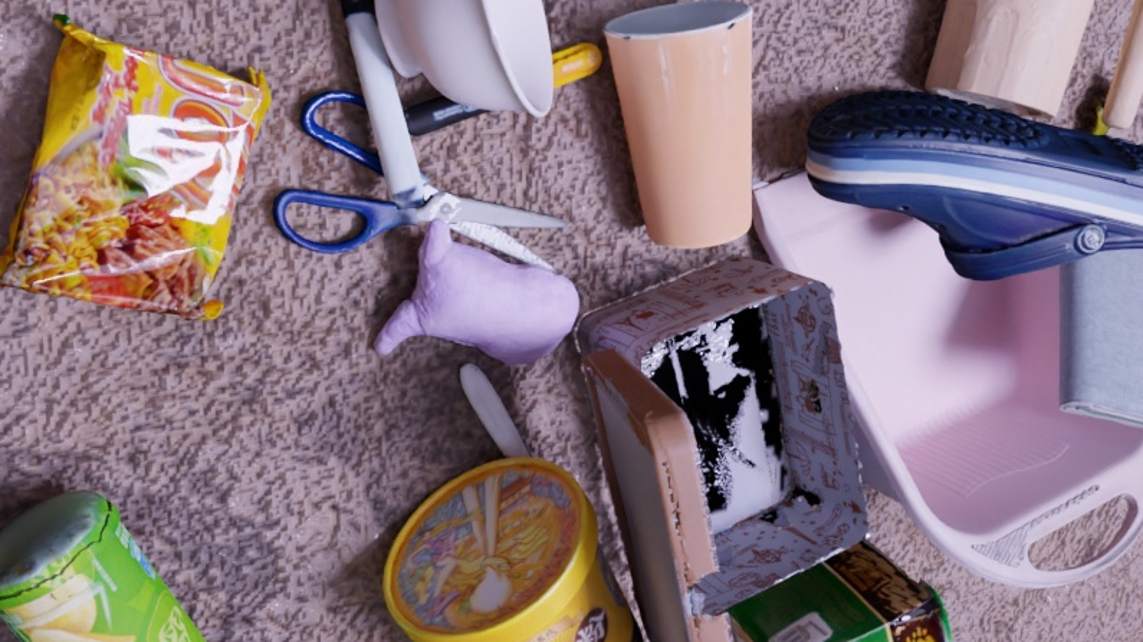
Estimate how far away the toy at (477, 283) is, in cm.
70.4
